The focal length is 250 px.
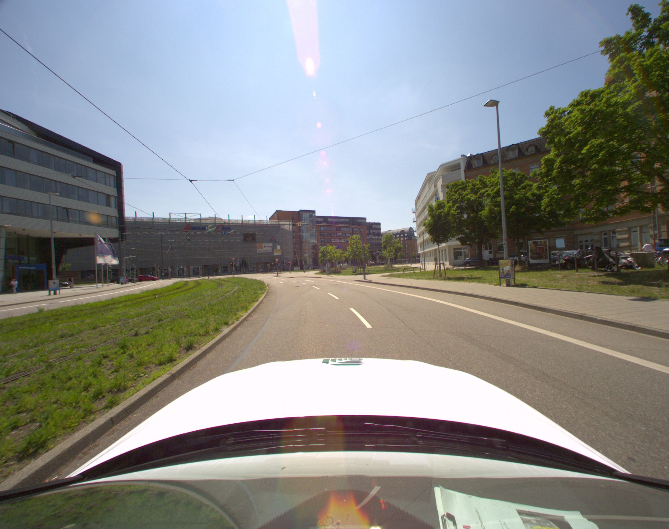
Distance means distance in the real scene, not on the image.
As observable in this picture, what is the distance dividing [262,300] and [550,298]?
11.2m

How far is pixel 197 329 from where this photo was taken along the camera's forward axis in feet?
19.5

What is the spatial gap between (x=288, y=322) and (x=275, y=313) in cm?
177

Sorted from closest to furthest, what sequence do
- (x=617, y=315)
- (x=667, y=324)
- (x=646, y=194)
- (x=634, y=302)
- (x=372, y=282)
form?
(x=667, y=324), (x=617, y=315), (x=634, y=302), (x=646, y=194), (x=372, y=282)

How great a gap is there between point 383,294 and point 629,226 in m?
33.2

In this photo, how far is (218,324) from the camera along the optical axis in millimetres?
6837

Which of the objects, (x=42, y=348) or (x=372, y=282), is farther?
(x=372, y=282)

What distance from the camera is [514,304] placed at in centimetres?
826

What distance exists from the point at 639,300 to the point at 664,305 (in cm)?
78

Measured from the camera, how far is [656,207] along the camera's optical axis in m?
12.4

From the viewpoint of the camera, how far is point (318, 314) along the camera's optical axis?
26.7 ft

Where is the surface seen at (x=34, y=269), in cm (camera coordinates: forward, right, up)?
(3590, -4367, -89)

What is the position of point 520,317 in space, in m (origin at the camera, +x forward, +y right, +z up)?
(6.61, 4.79, -1.42)

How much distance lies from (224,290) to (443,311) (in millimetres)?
16366

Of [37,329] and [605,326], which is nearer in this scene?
[605,326]

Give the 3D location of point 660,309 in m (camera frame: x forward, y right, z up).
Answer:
(5.97, 7.67, -1.08)

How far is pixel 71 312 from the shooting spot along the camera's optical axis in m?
10.9

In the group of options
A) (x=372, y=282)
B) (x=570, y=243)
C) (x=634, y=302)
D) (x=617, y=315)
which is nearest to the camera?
(x=617, y=315)

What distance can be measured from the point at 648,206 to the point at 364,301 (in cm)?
1520

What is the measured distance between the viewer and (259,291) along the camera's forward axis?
16511 mm

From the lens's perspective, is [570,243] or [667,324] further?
[570,243]

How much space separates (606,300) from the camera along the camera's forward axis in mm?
7375

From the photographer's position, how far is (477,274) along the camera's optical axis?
20.8 m
